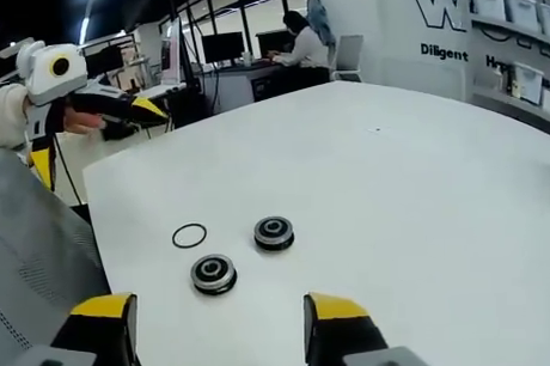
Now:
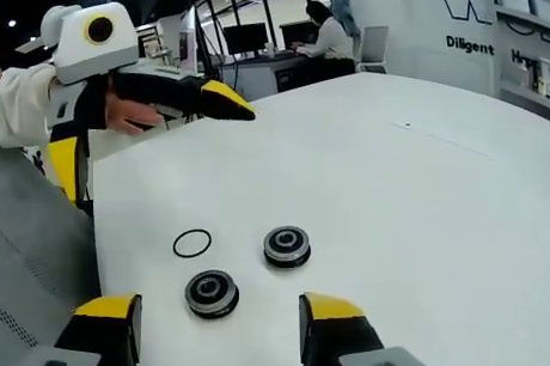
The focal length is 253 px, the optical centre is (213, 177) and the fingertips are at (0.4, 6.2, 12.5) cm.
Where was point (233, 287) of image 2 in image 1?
[232, 268]
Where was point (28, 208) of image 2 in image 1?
[25, 213]
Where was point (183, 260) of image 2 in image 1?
[183, 250]
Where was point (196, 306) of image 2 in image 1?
[201, 284]
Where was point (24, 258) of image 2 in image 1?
[22, 260]
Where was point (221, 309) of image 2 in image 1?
[223, 286]
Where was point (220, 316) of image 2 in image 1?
[221, 292]
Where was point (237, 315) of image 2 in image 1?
[236, 292]
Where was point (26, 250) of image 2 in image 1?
[24, 252]
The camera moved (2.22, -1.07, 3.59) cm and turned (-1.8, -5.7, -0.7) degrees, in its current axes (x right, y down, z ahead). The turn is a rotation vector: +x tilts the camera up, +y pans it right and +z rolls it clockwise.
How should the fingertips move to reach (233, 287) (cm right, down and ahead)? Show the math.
Match in image 1: (232, 268)
Lens distortion: too large to triangulate
Depth: about 18.8 cm
Right of the camera: about 1.6 cm
Down from the camera: about 8.8 cm
Offset = (right, down, depth) - fingertips = (1.6, 8.8, 18.8) - (0.4, 6.2, 12.5) = (1.2, 2.6, 6.3) cm
Would closing now pinch that exact spot? no
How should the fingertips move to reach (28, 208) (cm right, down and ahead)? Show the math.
Match in image 1: (25, 213)
Lens distortion: too large to triangulate
Depth: about 24.9 cm
Right of the camera: about -22.9 cm
Down from the camera: about 3.9 cm
Offset = (right, down, depth) - fingertips = (-22.9, 3.9, 24.9) - (0.4, 6.2, 12.5) = (-23.3, -2.3, 12.4) cm
Would closing now pinch that exact spot? no
